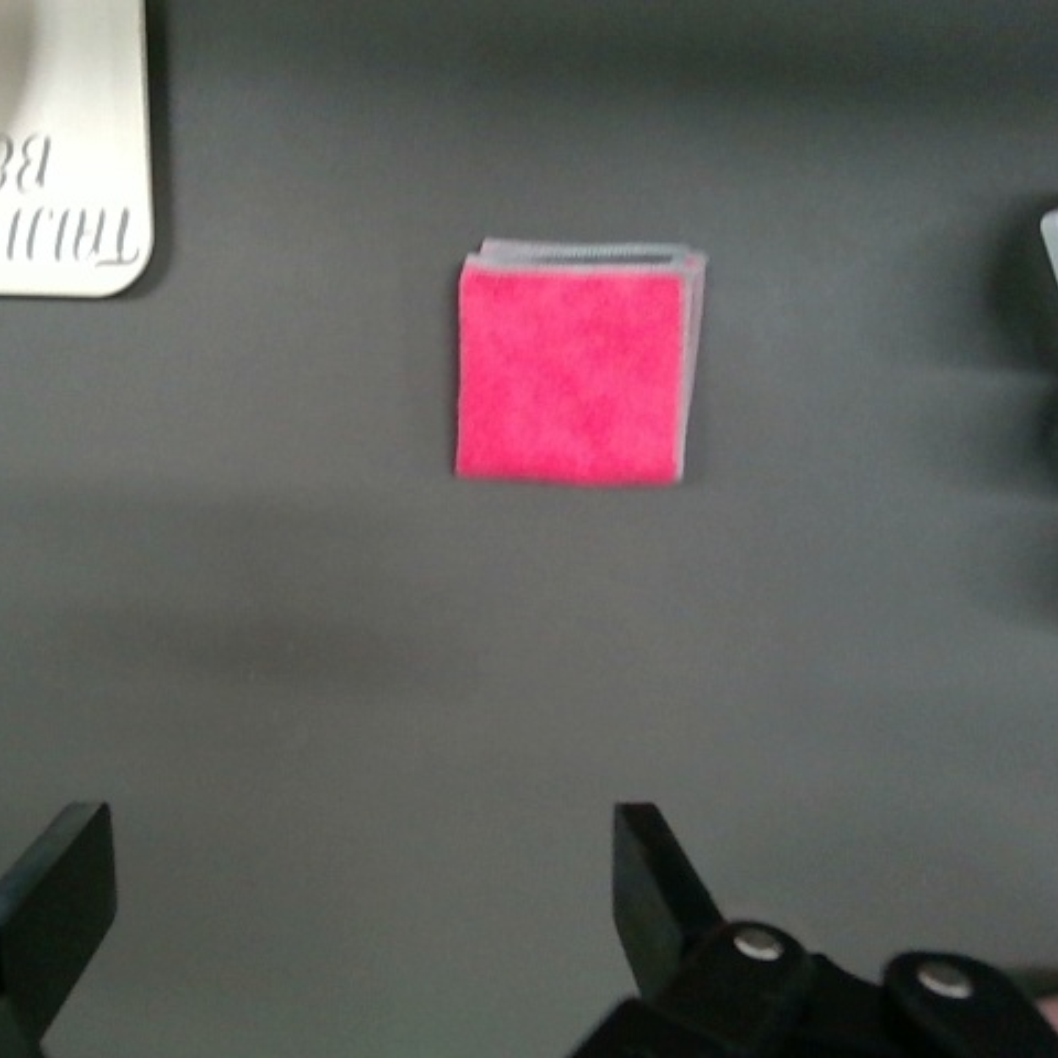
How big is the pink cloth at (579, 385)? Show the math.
Physical size ≈ 12.3 cm
Opposite edges: (577, 483), (583, 247)
Size in pixels = √((583 - 577)² + (483 - 247)²) = 236 px
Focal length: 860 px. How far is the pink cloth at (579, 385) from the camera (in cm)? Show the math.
Distance from the camera = focal length × physical size / size in pixels = 860 × 12.3 / 236 = 44.8 cm
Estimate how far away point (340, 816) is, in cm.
54.3
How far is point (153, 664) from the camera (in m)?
0.54
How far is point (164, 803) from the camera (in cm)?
55.8
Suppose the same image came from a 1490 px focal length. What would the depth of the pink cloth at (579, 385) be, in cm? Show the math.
Distance from the camera = focal length × physical size / size in pixels = 1490 × 12.3 / 236 = 77.7 cm
